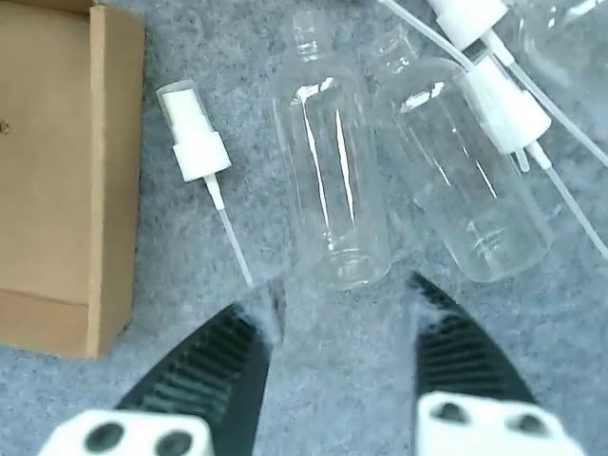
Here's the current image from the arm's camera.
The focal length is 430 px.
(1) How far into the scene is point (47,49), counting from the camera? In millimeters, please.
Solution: The camera is 195mm from point (47,49).
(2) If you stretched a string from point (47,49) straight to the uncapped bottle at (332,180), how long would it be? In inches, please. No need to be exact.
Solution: approx 6in
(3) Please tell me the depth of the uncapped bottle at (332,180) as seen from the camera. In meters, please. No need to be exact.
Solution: The depth is 0.21m.
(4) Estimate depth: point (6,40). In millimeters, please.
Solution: Somewhere near 195mm.
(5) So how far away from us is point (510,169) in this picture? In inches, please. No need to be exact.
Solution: Looks like 8in.
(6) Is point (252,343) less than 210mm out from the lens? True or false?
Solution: True.
